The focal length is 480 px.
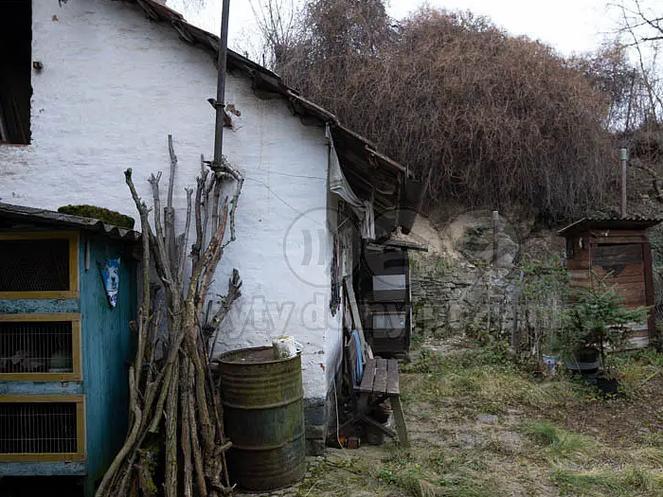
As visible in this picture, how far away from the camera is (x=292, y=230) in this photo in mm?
4871

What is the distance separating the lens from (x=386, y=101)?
11.1 meters

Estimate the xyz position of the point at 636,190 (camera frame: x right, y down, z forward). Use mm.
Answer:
(8468, -1625, 12415)

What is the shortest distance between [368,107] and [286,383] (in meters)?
8.39

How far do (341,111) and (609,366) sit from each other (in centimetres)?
781

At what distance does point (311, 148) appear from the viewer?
4920 millimetres

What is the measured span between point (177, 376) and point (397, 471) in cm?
210

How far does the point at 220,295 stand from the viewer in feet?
16.1

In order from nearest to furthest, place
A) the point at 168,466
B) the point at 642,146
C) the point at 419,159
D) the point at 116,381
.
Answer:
the point at 168,466 → the point at 116,381 → the point at 419,159 → the point at 642,146

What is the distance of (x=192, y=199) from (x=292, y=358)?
1.89 metres

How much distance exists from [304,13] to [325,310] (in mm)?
9715

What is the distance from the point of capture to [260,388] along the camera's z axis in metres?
4.12

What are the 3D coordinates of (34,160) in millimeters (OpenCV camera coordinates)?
(-2860, -848, 5292)

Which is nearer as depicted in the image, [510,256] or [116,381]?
[116,381]

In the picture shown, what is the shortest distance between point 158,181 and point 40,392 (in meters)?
2.12

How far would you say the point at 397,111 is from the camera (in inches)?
435

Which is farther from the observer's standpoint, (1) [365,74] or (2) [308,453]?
(1) [365,74]

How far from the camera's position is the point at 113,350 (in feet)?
14.3

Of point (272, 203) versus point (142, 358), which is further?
point (272, 203)

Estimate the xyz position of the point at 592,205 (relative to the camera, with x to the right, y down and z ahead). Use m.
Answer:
(6.68, -1.11, 11.61)

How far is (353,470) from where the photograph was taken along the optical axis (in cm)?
446

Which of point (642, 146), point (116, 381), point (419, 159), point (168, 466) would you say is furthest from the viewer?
point (642, 146)

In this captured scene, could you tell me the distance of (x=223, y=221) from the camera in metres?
4.67
